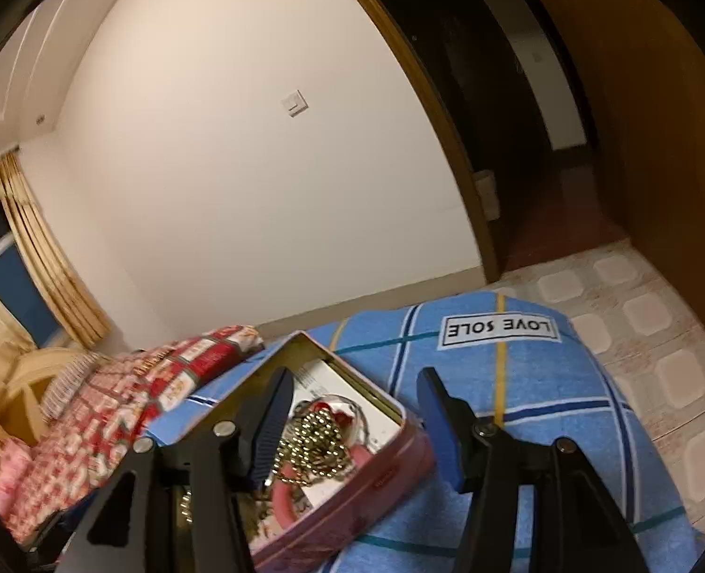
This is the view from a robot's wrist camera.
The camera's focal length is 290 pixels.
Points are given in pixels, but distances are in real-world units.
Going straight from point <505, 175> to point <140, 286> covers 321.1 cm.
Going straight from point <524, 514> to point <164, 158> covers 174.9 cm.
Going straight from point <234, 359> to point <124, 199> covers 170.9 cm.
